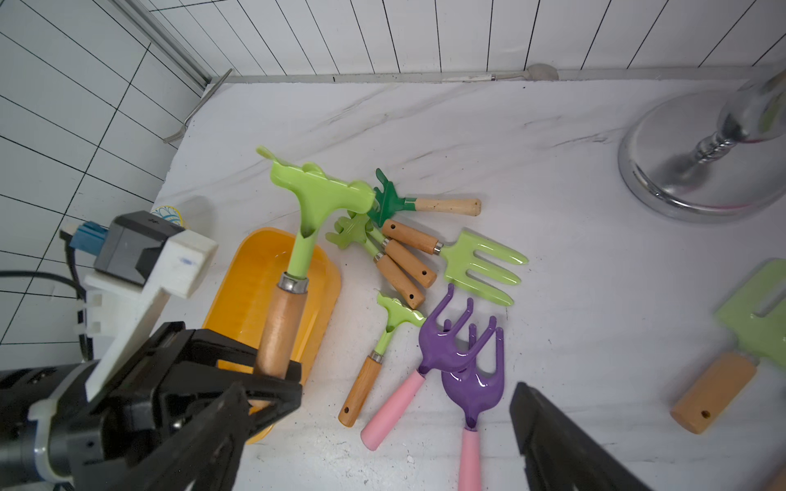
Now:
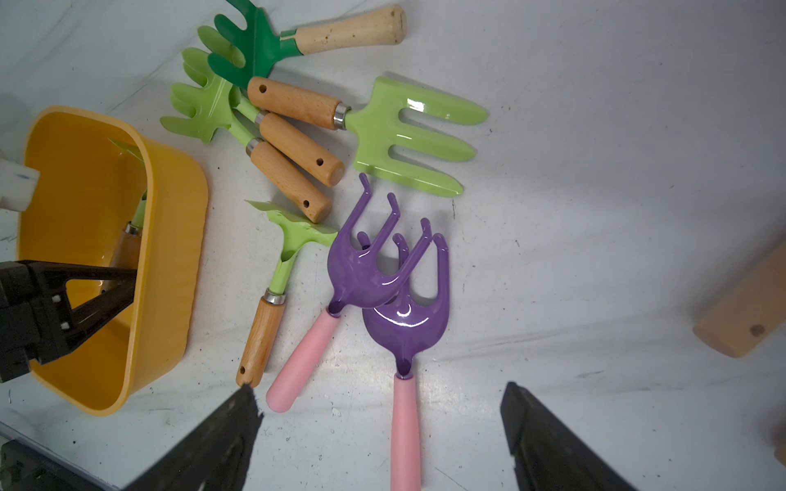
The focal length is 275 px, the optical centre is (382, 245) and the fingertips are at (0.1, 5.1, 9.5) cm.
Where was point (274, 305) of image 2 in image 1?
[377, 363]
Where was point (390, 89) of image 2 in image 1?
[469, 238]
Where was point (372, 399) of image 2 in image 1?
[441, 450]
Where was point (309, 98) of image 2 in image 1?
[421, 236]
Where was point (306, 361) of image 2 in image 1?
[397, 409]
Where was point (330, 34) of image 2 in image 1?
[436, 205]
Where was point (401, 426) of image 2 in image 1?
[467, 470]
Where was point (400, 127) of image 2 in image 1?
[473, 259]
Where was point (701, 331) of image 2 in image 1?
[675, 414]
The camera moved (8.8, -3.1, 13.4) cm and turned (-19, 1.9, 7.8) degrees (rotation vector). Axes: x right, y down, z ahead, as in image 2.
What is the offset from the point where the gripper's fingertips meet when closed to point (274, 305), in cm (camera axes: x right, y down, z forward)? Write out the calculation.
In image 1: (377, 363)
Lens distortion: small
Corrected for the turn = (377, 363) rotated by (19, -1.9, -7.8) degrees = (377, 266)
Shift in x = 377 − 274 = 103 px
Pixels from centre = 377 − 382 = -5 px
Depth = (focal length × move right − pixels from centre × move ahead) ÷ shift = (275 × 8.8 − (-5) × 13.4) ÷ 103 = (2420 − (-67)) ÷ 103 = 2487 ÷ 103 = 24.1 cm
Right of the camera ≈ -9.5 cm
Down from the camera ≈ 4.9 cm
Offset = (right, down, depth) − fingertips = (-9.5, 4.9, 24.1) − (0.1, 5.1, 9.5) = (-9.6, -0.2, 14.6) cm
Would closing now pinch that exact spot? no
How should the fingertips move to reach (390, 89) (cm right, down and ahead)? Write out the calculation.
In image 1: (469, 238)
Lens distortion: small
Corrected for the turn = (469, 238) rotated by (19, -1.9, -7.8) degrees = (457, 131)
Shift in x = 457 − 390 = 67 px
Pixels from centre = 457 − 382 = 75 px
Depth = (focal length × move right − pixels from centre × move ahead) ÷ shift = (275 × 8.8 − 75 × 13.4) ÷ 67 = (2420 − 1005) ÷ 67 = 1415 ÷ 67 = 21.1 cm
Right of the camera ≈ 0.6 cm
Down from the camera ≈ -11.1 cm
Offset = (right, down, depth) − fingertips = (0.6, -11.1, 21.1) − (0.1, 5.1, 9.5) = (0.5, -16.2, 11.6) cm
Would closing now pinch that exact spot? no
